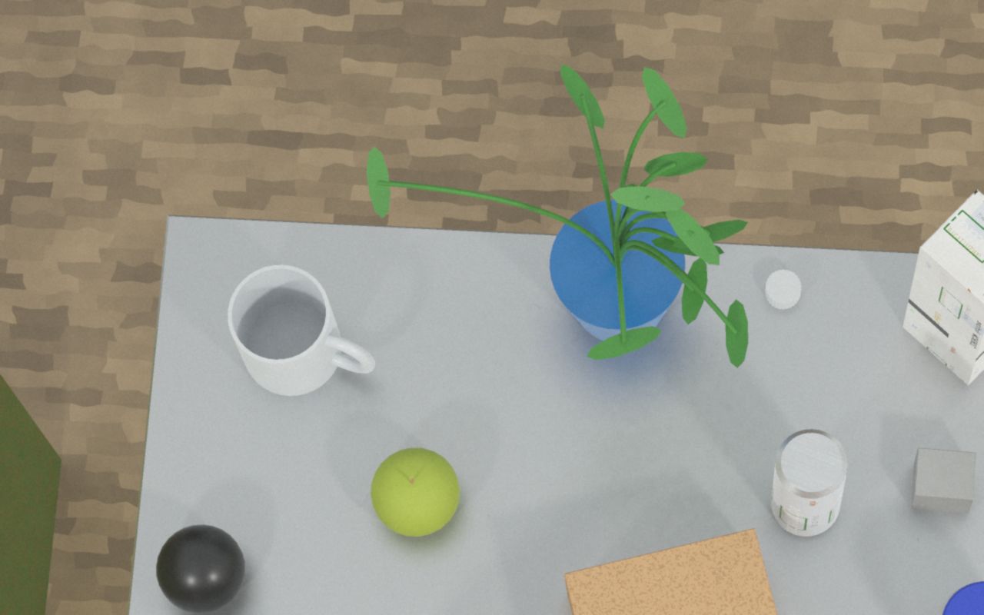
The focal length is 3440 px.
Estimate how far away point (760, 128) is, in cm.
371.9
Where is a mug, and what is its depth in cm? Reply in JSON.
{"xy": [290, 332], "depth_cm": 272.6}
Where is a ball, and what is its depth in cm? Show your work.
Position in the image: (201, 569)
Edge pixels: (160, 588), (239, 549)
Span in the image = √((239 - 160)² + (588 - 549)²) = 88 px
Physical span ≈ 6.7 cm
Depth = focal length · physical span / span in the image = 3440 · 6.7 / 88 = 261.9 cm
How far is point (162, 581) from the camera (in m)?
2.625
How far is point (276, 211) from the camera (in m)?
3.722
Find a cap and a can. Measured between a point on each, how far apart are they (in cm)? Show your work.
Cap: pixel (782, 289), depth ≈ 270.1 cm
Can: pixel (808, 482), depth ≈ 253.5 cm
Offset across the image ≈ 14.3 cm
Depth offset = 270.1 - 253.5 = 16.6 cm
Total distance = √(offset across the image² + depth offset²) = √(14.3² + 16.6²) = 21.9 cm
